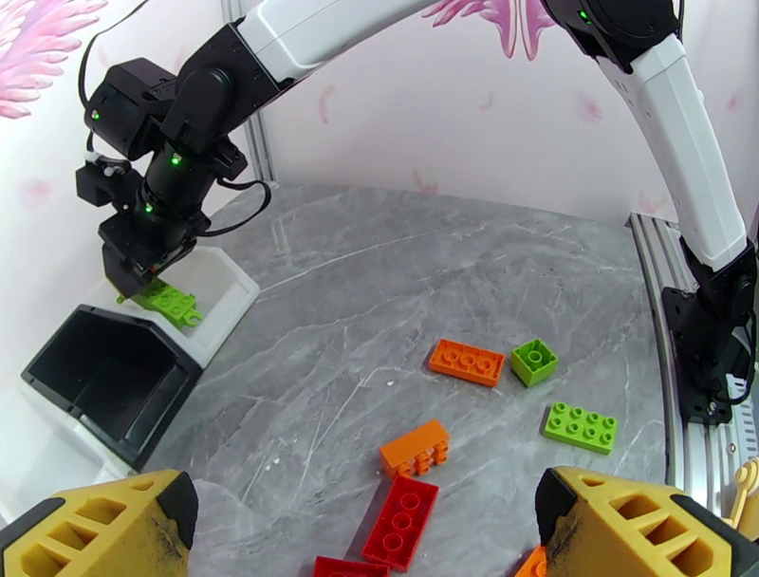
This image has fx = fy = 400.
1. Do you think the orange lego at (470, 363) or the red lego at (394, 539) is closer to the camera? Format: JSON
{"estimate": "red lego"}
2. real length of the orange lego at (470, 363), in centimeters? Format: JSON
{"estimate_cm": 6.4}
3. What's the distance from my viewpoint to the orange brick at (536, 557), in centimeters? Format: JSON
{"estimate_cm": 20.3}
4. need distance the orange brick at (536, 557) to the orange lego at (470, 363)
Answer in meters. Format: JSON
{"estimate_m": 0.181}
